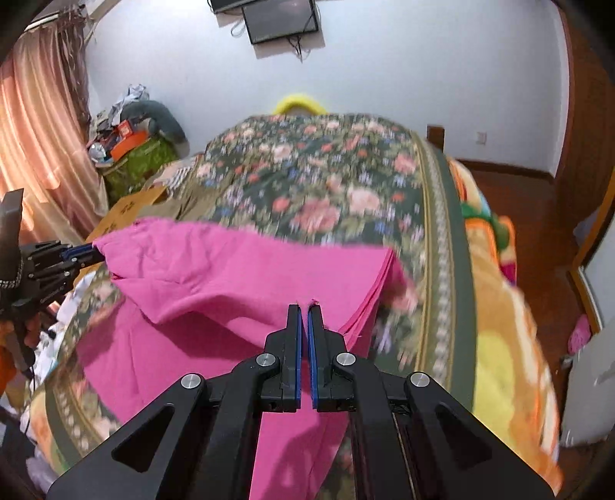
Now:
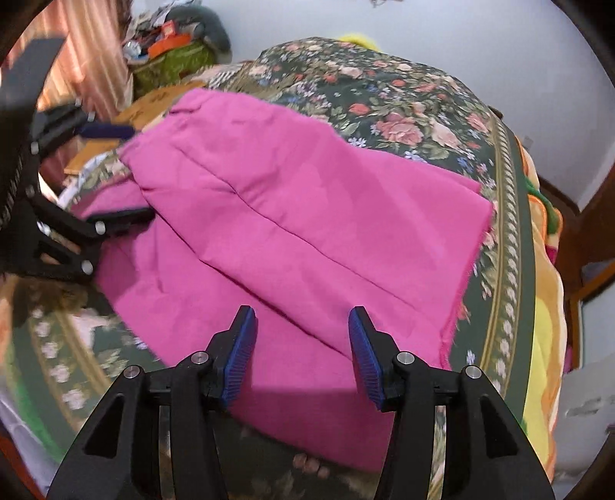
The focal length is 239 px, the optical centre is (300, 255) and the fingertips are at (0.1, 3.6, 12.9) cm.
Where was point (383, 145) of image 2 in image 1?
[302, 237]
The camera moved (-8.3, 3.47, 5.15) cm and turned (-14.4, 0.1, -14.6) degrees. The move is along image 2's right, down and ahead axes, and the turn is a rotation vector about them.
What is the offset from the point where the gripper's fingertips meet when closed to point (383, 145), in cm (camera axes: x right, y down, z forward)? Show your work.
In image 1: (302, 237)
Lens distortion: too large to triangulate
Estimated depth ~ 24.9 cm
Right of the camera ~ 9.9 cm
Down from the camera ~ -13.0 cm
From the fingertips = (right, down, depth) - fingertips = (9.9, -13.0, 24.9) - (0.1, 3.6, 12.9) = (9.8, -16.6, 12.0) cm
Between the fingers? no
